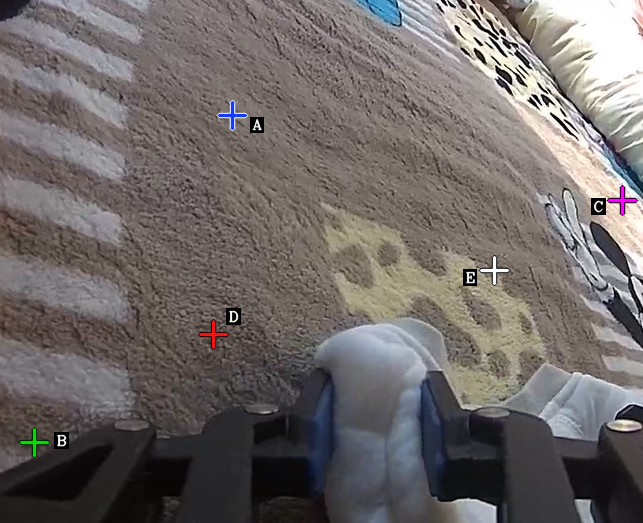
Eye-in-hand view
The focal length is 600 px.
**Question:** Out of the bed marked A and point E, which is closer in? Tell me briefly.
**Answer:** The bed marked A is closer.

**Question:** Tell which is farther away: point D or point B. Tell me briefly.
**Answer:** Point D is the more distant one.

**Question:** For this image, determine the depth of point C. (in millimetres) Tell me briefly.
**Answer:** Point C sits about 611 mm away.

